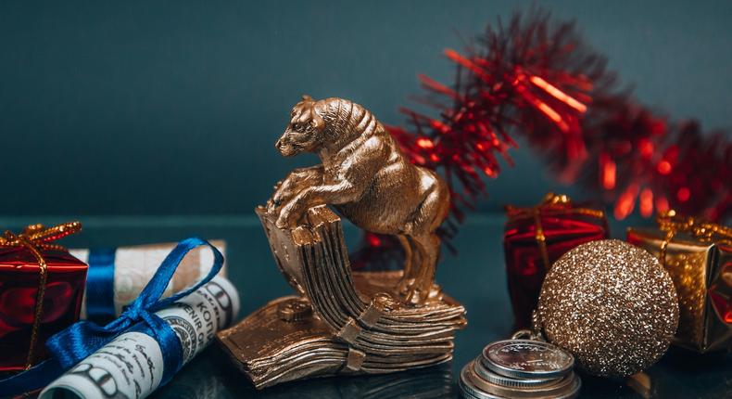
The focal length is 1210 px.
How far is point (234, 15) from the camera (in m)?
0.511
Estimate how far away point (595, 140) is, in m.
0.454
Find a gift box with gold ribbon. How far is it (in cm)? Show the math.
Pixel: (543, 245)
Edges: (511, 301), (573, 203)
Apparent span = √((573 - 511)² + (301 - 203)²) = 116 px
True span ≈ 3.6 cm
Distance = focal length × true span / apparent span = 1210 × 3.6 / 116 = 37.6 cm
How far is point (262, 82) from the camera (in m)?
0.519
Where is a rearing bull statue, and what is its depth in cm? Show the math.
Pixel: (363, 185)
Edges: (291, 114), (437, 255)
Apparent span = √((437 - 291)² + (255 - 114)²) = 203 px
True span ≈ 5.6 cm
Distance = focal length × true span / apparent span = 1210 × 5.6 / 203 = 33.4 cm
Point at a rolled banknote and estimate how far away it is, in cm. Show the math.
Pixel: (136, 274)
Edges: (86, 287), (225, 251)
Apparent span = √((225 - 86)² + (287 - 251)²) = 144 px
True span ≈ 4.5 cm
Distance = focal length × true span / apparent span = 1210 × 4.5 / 144 = 37.8 cm
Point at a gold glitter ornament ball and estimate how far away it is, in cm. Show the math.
Pixel: (609, 306)
Edges: (551, 269), (668, 343)
Apparent span = √((668 - 551)² + (343 - 269)²) = 138 px
True span ≈ 3.8 cm
Distance = focal length × true span / apparent span = 1210 × 3.8 / 138 = 33.3 cm
